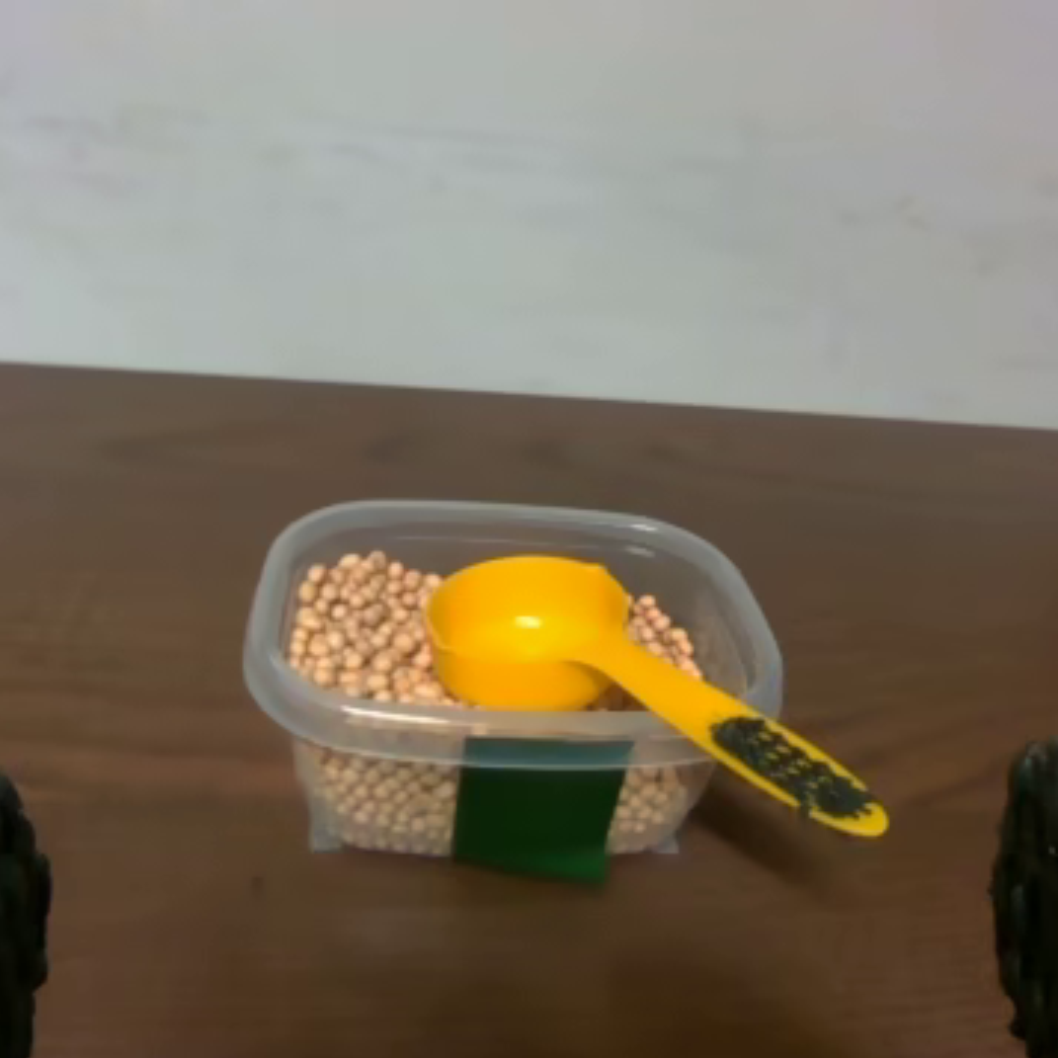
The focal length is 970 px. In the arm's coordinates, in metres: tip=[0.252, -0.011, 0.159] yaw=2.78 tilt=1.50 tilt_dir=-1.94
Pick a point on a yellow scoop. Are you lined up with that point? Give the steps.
Yellow scoop: pixel (526, 617)
Where the gripper would land, going straight down: below the image
Error right in the image ~ 0.016 m
Error up in the image ~ 0.191 m
Image right, in the arm's axes = (cos(yaw), sin(yaw)) = (cos(2.78), sin(2.78)) = (-0.935, 0.354)
Image up, in the arm's axes = (-sin(yaw), cos(yaw)) = (-0.354, -0.935)
Move = error right * image right + error up * image up = 0.016 * (-0.935, 0.354) + 0.191 * (-0.354, -0.935) = (-0.083, -0.173) m
New position = tip + move = (0.252, -0.011) + (-0.083, -0.173) = (0.169, -0.184) m
Distance to move = sqrt((-0.083)**2 + (-0.173)**2) = 0.192 m
Lined up (within 0.02 m)? 0.192 >= 0.02, so no
